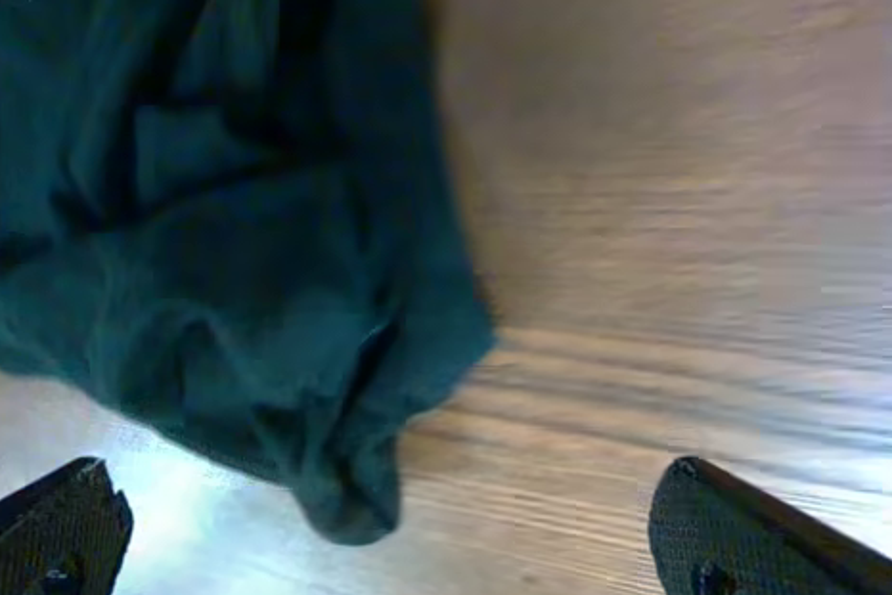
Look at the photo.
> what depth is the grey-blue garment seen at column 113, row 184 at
0.20 m.
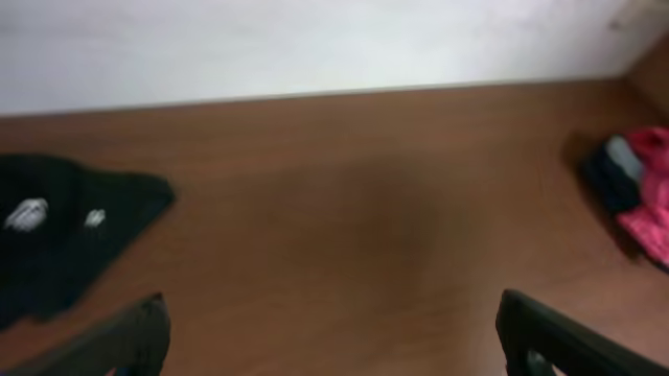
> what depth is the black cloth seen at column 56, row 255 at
0.35 m.
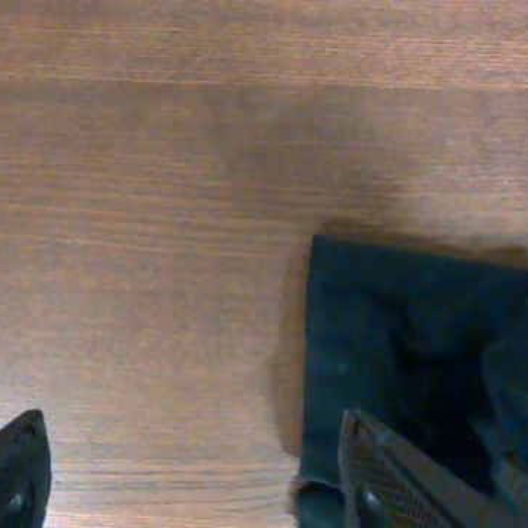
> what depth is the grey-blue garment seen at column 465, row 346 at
0.29 m.
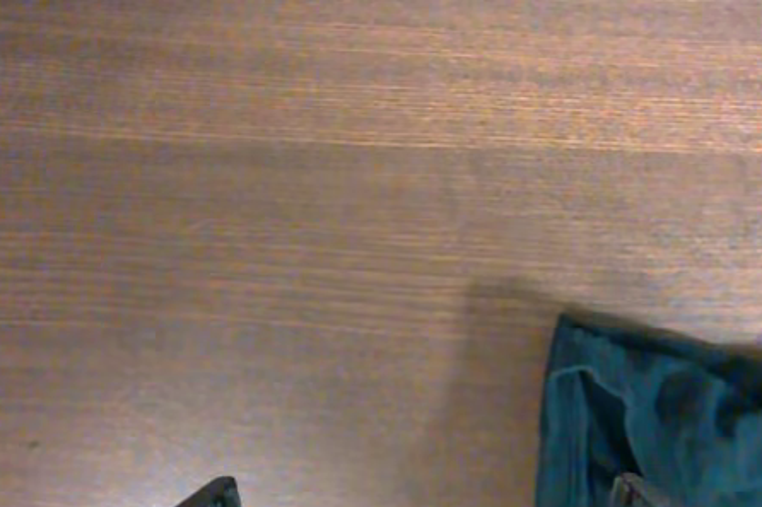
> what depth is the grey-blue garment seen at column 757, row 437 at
0.27 m.
